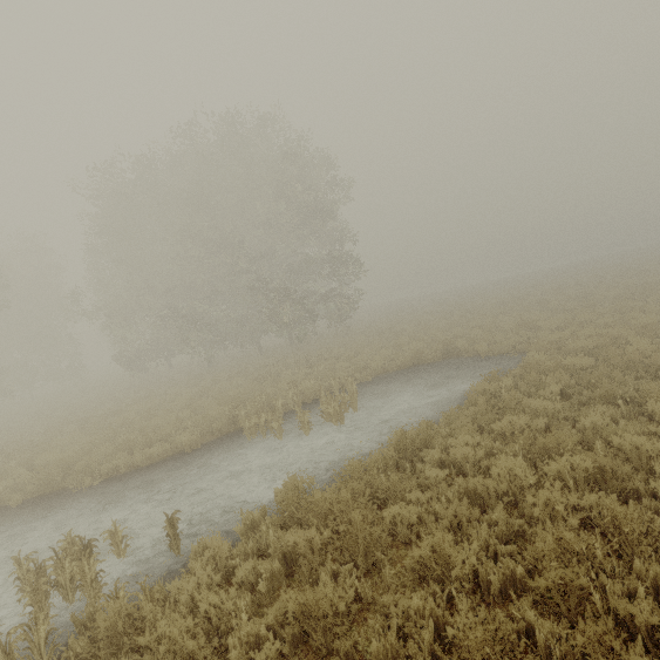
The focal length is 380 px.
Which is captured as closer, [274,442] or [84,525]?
[84,525]

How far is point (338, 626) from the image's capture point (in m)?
4.24

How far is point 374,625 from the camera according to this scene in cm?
426

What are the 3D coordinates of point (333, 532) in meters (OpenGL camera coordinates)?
(0.04, -3.19, -6.07)

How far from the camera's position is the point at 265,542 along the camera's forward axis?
19.7 ft

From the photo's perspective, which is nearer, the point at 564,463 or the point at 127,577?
the point at 564,463

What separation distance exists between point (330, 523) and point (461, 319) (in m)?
18.9

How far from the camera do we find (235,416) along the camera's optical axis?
42.4 ft

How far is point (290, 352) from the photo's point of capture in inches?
1059

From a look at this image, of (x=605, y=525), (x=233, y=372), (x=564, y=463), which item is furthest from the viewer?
(x=233, y=372)

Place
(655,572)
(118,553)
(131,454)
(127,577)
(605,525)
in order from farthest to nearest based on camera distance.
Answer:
(131,454)
(118,553)
(127,577)
(605,525)
(655,572)

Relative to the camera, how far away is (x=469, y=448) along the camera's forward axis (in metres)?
6.71

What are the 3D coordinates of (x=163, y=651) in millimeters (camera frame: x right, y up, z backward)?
(-1766, -3377, -4018)

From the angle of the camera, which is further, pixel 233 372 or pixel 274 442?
pixel 233 372

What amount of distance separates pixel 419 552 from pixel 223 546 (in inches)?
109

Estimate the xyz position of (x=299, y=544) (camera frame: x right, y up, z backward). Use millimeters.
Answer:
(-437, -2955, -5303)

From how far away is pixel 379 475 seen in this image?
6.79 meters

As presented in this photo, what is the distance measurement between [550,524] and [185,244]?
25033mm

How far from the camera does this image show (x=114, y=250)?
26267 mm

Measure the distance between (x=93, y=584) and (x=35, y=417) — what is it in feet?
69.2

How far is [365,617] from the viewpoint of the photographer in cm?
453

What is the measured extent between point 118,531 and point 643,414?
33.4 ft

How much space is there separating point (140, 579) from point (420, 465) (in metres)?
5.15
